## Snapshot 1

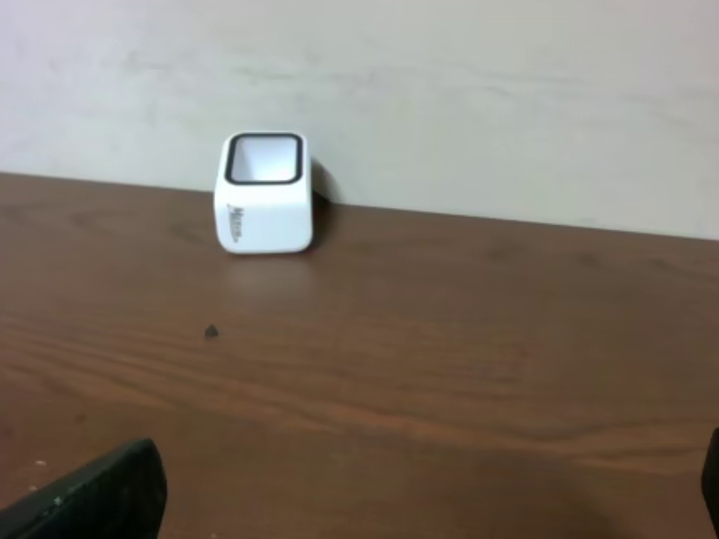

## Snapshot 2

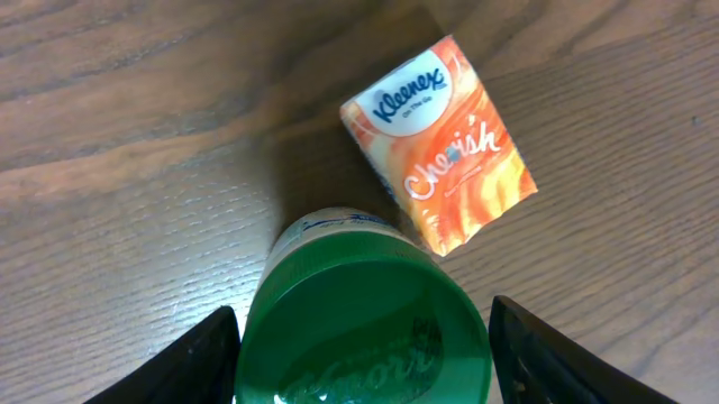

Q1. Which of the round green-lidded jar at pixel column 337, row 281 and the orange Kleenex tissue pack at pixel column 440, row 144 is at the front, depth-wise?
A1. The round green-lidded jar.

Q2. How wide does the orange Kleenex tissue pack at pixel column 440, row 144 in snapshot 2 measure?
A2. 5.3cm.

